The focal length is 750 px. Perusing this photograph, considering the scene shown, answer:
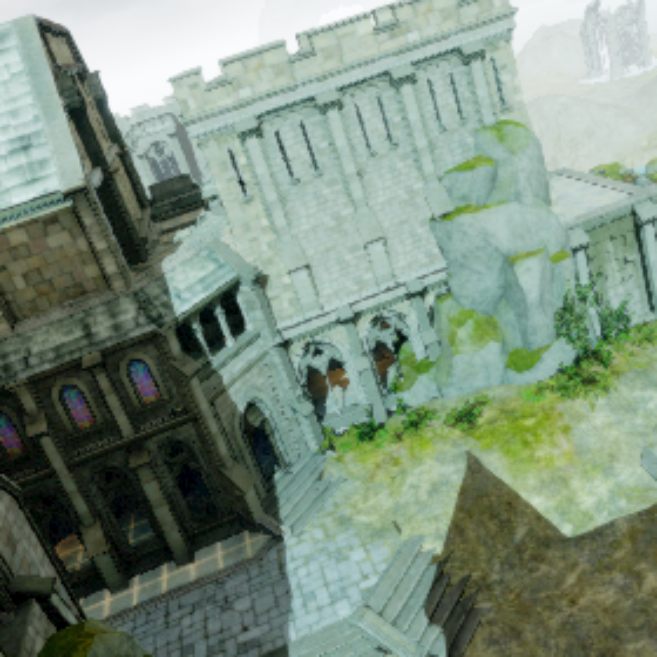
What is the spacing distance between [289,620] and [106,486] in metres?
8.69

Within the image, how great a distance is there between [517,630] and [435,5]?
2289cm

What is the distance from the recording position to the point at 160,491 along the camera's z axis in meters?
28.8

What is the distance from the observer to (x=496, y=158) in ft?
101

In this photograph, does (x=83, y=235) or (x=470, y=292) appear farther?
(x=470, y=292)

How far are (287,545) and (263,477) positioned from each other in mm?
3340

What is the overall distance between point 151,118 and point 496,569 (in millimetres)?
53883

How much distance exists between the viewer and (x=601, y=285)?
1342 inches

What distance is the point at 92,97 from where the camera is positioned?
38.6 meters

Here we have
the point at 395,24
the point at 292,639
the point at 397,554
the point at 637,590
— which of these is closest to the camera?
the point at 637,590

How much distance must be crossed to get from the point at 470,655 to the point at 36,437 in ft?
53.6

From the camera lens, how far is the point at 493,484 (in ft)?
90.9

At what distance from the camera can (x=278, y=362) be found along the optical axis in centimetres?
3179

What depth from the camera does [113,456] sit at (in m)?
28.4

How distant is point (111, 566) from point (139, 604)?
1.80 m

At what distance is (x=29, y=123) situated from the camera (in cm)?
2681

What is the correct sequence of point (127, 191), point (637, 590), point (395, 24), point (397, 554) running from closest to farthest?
point (637, 590) < point (397, 554) < point (395, 24) < point (127, 191)

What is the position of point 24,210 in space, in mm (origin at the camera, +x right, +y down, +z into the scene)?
(-10338, -4108, 26081)

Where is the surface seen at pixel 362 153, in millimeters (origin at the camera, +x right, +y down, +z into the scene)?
(1452, -7249, 30627)

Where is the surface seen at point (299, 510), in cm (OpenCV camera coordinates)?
(-111, 725, 3059)

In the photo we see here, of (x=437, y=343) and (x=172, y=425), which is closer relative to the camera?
(x=172, y=425)

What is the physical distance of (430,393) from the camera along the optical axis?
33.5 meters

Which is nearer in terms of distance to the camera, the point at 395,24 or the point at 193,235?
the point at 395,24
